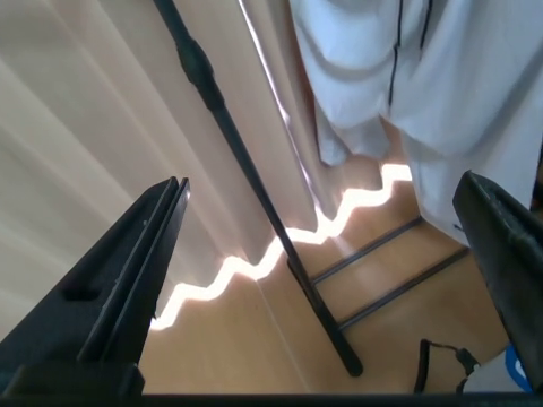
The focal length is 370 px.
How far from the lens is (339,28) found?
516 mm

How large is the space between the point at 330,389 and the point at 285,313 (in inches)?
9.14

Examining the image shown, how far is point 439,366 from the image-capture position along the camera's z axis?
0.854 meters

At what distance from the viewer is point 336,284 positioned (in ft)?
3.438

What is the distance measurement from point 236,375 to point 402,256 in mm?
564

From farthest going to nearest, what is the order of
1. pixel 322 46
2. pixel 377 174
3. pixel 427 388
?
pixel 377 174 > pixel 427 388 > pixel 322 46

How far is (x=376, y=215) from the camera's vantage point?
1.136m

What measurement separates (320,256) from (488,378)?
54.2cm

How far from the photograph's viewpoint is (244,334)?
104.2 centimetres

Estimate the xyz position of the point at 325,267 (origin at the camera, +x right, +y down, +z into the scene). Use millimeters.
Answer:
(162, 191, 1088)

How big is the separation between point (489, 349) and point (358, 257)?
40.2cm

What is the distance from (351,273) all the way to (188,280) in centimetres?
47.9

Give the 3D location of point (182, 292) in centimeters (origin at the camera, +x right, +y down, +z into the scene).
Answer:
(-26.7, 27.0, 112.9)

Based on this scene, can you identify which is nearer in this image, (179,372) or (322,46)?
(322,46)

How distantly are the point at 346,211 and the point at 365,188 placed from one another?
0.098 metres

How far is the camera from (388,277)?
1.013 m

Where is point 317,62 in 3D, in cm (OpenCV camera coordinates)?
(7.2, -22.0, 57.0)

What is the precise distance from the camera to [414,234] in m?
1.062

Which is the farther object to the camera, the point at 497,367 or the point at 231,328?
the point at 231,328

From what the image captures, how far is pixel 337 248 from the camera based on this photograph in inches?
43.78

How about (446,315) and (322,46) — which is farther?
(446,315)

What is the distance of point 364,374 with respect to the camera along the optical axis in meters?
0.893

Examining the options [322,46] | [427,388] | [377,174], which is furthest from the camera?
[377,174]
